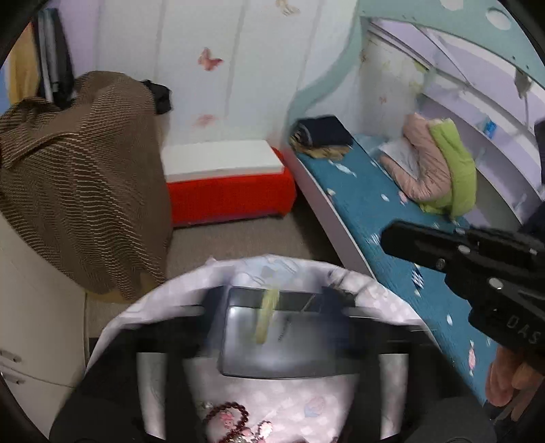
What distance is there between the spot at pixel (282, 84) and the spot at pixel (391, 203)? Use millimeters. Approx. 883 millimetres
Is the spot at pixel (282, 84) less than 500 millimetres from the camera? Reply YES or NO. NO
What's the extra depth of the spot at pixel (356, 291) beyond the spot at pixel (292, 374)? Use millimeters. Approx. 98 millimetres
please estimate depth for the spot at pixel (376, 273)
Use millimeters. Approx. 680 millimetres
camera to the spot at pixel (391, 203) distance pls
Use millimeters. Approx. 976 millimetres
